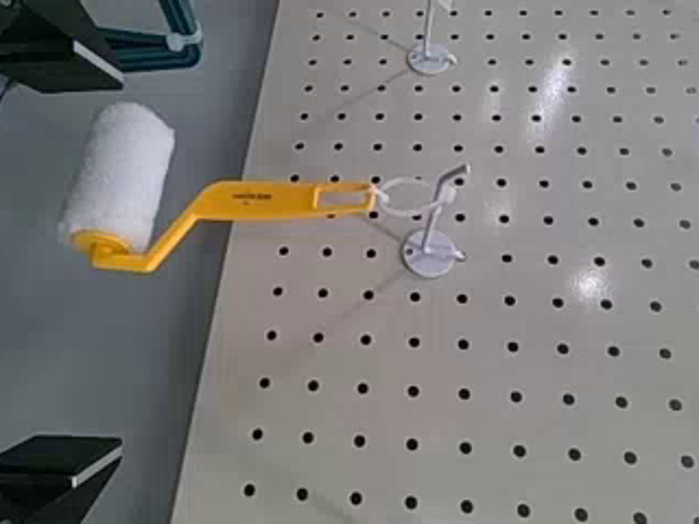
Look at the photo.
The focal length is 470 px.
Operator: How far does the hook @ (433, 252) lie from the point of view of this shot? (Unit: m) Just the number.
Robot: 0.302
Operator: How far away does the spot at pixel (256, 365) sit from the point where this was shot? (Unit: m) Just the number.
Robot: 0.283
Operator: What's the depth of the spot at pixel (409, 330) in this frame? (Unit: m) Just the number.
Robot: 0.285
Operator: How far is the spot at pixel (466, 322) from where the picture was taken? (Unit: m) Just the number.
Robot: 0.285
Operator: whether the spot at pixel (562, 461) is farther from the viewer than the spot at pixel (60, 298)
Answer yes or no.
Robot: no
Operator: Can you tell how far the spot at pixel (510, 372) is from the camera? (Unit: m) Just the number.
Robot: 0.270
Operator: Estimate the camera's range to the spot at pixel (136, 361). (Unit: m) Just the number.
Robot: 0.319
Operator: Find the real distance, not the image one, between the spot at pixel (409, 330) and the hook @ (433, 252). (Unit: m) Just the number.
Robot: 0.054
